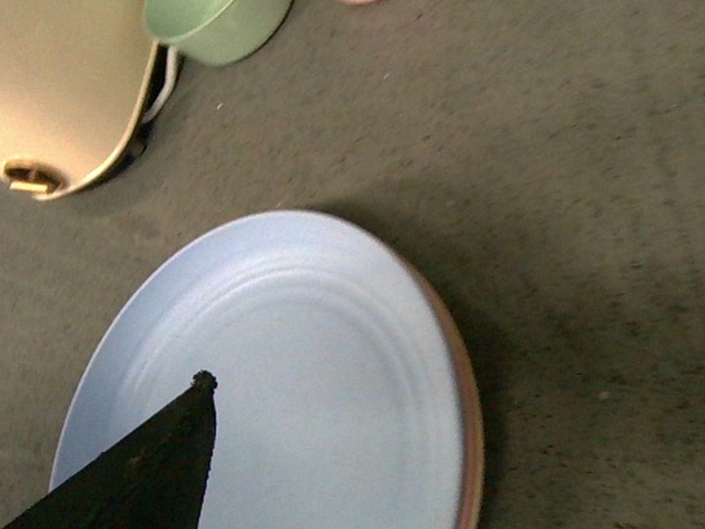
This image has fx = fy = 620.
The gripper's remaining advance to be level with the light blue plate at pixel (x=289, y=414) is 13cm.
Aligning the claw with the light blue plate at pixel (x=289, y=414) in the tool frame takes 6cm left and 13cm down.
